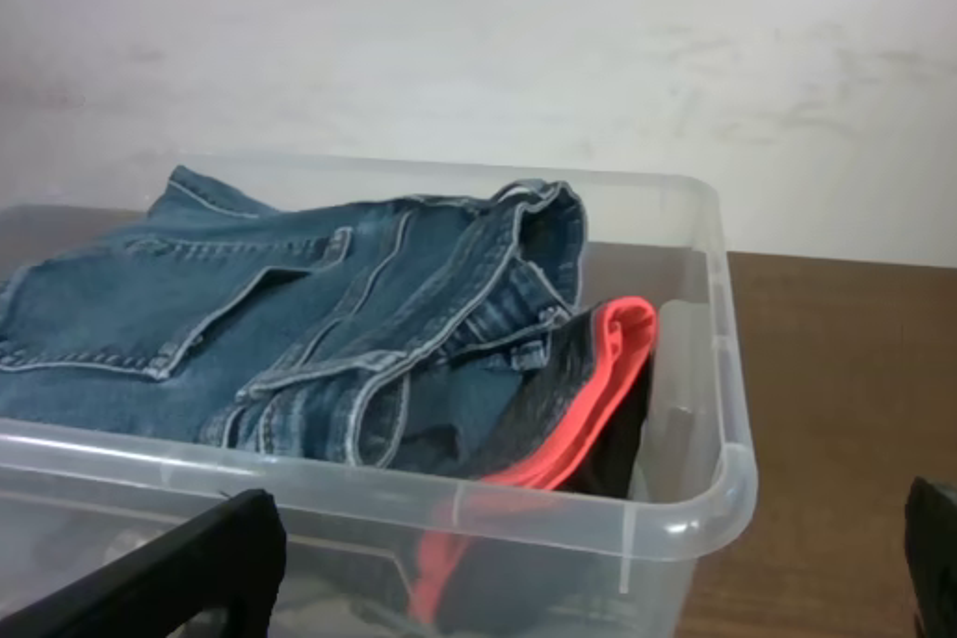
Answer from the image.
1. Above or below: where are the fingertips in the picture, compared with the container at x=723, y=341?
Below.
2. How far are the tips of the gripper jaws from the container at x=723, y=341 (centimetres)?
12.8 centimetres.
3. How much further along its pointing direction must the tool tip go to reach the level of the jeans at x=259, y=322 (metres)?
0.162 metres.
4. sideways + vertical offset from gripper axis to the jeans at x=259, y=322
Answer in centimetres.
13.6 centimetres left; 4.6 centimetres down.
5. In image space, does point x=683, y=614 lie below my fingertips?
Yes.
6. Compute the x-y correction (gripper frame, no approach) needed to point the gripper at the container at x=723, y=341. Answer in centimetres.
5.3 centimetres right; 2.8 centimetres down.
